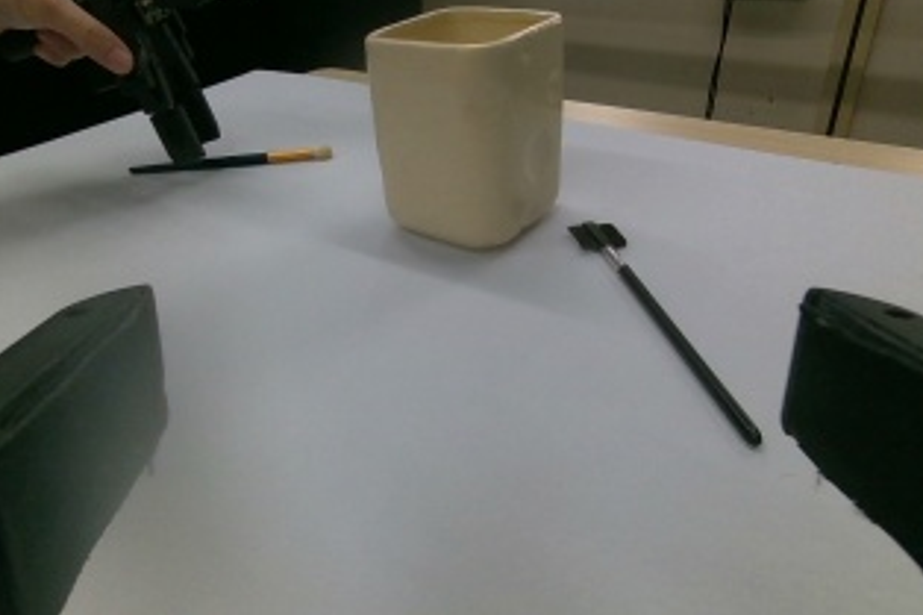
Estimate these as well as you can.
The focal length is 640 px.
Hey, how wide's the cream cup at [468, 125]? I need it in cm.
roughly 9.8 centimetres

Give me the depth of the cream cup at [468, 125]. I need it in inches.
12.0 inches.

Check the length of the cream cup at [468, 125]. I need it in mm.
138 millimetres end to end.

